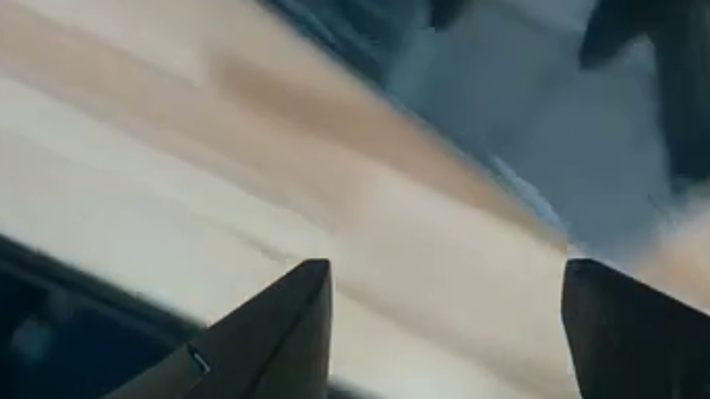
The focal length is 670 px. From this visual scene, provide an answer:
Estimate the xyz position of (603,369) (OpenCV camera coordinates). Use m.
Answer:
(0.036, 0.024, 0.095)

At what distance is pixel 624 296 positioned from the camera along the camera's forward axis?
0.091 meters

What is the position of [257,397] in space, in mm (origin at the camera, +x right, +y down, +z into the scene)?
(-9, 19, 66)

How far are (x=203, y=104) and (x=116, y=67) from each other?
2.4 centimetres

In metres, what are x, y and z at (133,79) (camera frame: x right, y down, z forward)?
(-0.058, -0.032, 0.180)

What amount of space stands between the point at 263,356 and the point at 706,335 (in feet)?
0.168

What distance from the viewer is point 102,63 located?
179mm

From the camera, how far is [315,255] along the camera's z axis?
8.12 inches

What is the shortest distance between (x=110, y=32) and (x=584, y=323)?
0.134m

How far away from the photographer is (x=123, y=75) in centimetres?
18.0

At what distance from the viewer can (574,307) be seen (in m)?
0.109

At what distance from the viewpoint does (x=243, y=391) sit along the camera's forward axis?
0.213 ft

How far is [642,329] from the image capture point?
8.3 cm

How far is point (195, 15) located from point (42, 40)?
0.155ft

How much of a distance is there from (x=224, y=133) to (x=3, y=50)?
0.064m

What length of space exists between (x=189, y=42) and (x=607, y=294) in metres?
0.117

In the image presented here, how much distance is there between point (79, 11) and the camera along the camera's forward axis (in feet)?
0.557

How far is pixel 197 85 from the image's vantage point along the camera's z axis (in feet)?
0.577
